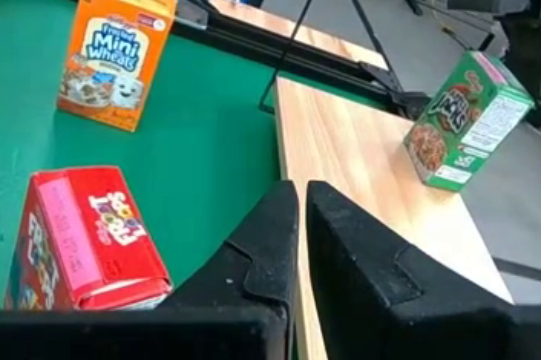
- Can u tell how long the green cereal box located at (478, 104) is
Give it in m. Roughly is fine.
= 0.13
- Width across the green cereal box located at (478, 104), please. Give it in m. Roughly is fine.
= 0.08
- The red box located at (88, 265) — depth? Give it in m. Roughly is fine.
= 0.20
